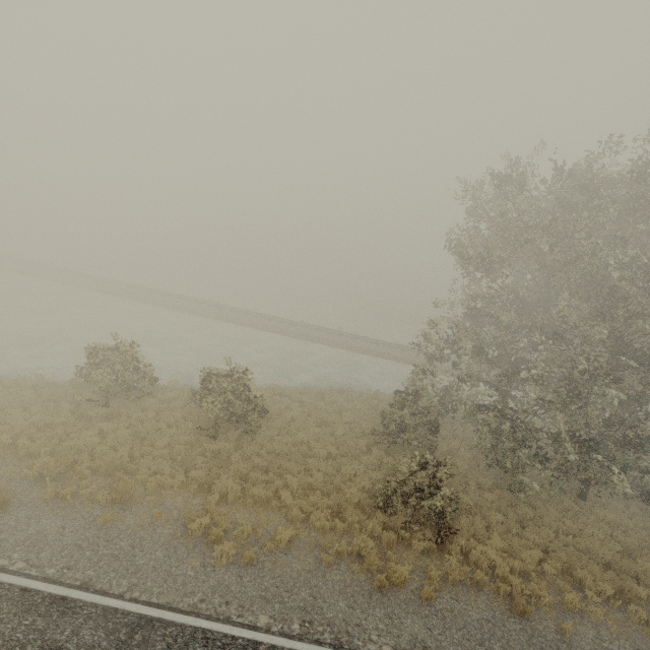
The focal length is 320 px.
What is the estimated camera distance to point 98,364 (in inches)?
565

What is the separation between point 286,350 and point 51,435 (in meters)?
19.5

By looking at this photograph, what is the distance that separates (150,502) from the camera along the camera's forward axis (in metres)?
10.2

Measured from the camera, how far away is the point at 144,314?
32.6 metres

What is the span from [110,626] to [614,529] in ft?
60.1

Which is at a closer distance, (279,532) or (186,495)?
(279,532)

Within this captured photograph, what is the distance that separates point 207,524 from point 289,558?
269cm

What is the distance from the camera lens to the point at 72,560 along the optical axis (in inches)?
318

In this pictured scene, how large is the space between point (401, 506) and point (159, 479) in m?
8.56

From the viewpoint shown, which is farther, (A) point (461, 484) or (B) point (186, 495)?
(A) point (461, 484)

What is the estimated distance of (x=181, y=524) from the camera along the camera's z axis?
969cm

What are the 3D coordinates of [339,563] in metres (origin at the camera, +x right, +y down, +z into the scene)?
(0.43, 7.01, 9.56)

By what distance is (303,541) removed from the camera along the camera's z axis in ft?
32.9

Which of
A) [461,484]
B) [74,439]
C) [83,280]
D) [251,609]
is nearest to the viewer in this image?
[251,609]

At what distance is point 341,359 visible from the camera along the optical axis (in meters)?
31.3

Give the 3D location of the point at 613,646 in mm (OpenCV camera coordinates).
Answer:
(7883, 8770, 8867)

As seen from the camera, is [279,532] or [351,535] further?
[351,535]

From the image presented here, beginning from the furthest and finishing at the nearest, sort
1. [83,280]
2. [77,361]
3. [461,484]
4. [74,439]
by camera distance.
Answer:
[83,280], [77,361], [461,484], [74,439]

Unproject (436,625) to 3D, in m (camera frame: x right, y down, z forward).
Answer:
(2.88, 7.76, 8.41)

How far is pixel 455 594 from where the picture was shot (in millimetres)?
9367

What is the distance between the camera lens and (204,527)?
976 centimetres

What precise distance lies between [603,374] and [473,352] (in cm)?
580
